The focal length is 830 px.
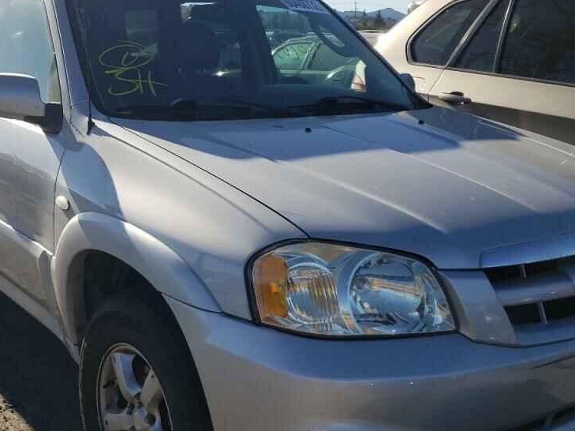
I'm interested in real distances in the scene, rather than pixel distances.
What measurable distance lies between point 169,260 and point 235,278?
24cm

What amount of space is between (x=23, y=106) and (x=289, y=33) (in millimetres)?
1387

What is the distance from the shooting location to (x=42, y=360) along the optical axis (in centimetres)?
411

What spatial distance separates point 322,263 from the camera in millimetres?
2116

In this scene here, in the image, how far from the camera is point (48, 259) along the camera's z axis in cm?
299

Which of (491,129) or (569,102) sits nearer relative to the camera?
(491,129)

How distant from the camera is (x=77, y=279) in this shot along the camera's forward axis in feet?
9.22

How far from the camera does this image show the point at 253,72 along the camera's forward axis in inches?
134

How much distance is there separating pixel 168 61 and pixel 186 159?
0.76 metres

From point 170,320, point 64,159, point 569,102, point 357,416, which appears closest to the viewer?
point 357,416

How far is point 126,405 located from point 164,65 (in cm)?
126

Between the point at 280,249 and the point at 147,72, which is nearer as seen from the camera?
the point at 280,249

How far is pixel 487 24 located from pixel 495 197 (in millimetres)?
3046

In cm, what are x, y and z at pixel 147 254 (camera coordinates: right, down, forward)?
(-39, 11, 234)

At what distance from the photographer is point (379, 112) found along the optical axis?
3.34 meters

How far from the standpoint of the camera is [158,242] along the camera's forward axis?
2323 mm

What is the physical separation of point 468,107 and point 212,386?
3.36 meters

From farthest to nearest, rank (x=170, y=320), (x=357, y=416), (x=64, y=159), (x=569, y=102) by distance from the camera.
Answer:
(x=569, y=102), (x=64, y=159), (x=170, y=320), (x=357, y=416)

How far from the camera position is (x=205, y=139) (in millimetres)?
2700

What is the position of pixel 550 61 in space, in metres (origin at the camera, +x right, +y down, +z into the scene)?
(1.49, -0.87, 4.77)

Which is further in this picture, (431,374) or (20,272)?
(20,272)

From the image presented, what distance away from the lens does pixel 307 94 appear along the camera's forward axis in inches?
130

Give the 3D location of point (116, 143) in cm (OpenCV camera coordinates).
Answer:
(-56, -23, 269)
